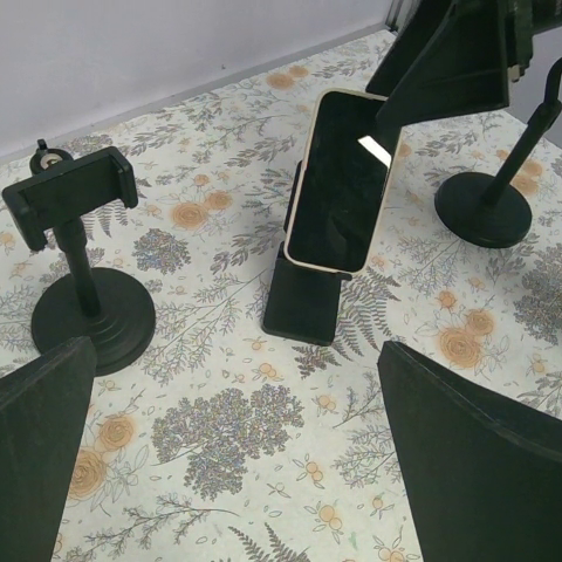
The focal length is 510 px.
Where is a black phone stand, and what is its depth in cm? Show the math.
Position in the image: (303, 293)
Opposite edges: (270, 287), (338, 306)
Size in pixels = √((338 − 270)² + (306 − 287)²) = 71 px
Real size ≈ 7.0 cm
Depth = focal length × real size / size in pixels = 510 × 7.0 / 71 = 50.3 cm
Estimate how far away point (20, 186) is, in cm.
28.2
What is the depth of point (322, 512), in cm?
39.6
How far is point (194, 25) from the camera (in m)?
0.645
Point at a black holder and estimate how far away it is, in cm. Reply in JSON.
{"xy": [96, 305], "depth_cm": 44.4}
